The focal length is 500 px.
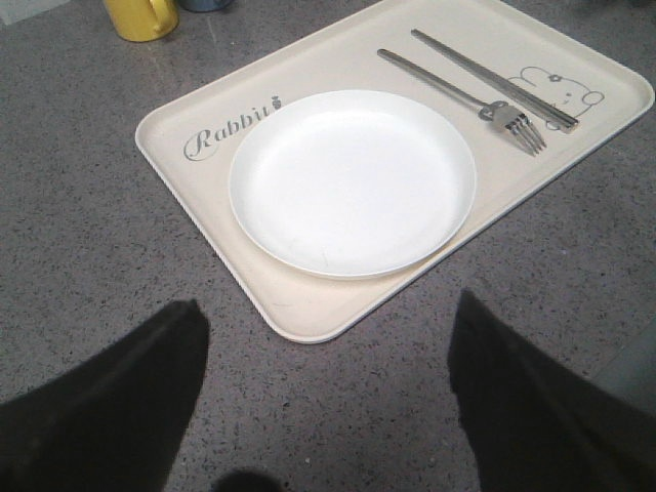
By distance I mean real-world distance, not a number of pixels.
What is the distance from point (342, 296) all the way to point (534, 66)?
0.291 metres

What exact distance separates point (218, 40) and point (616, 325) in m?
0.439

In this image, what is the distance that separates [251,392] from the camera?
303 mm

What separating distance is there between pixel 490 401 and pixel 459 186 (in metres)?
0.294

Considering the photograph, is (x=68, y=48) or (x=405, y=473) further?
(x=68, y=48)

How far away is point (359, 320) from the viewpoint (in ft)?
1.069

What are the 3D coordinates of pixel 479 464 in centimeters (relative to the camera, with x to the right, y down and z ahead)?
(2.9, 4.7, 9.9)

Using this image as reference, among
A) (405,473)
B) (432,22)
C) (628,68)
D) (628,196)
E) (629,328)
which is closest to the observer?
(405,473)

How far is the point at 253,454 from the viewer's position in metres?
0.283

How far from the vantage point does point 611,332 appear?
1.021 feet

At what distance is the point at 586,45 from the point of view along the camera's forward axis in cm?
47.4

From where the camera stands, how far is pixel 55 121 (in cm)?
46.3

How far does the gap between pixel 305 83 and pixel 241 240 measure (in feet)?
0.596

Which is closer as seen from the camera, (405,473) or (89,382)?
(89,382)

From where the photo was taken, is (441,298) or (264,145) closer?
(441,298)

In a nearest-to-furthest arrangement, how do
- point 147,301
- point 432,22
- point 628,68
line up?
point 147,301 < point 628,68 < point 432,22

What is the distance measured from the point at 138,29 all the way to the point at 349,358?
40.2 cm

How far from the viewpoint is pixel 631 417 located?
0.237 feet

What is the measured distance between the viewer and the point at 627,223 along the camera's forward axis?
0.356 m

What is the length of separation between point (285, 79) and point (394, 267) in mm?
232

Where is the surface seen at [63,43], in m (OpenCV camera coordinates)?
(-0.283, -0.191, 0.539)

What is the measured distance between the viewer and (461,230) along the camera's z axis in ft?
1.179

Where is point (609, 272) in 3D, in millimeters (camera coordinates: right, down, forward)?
(186, 32, 335)
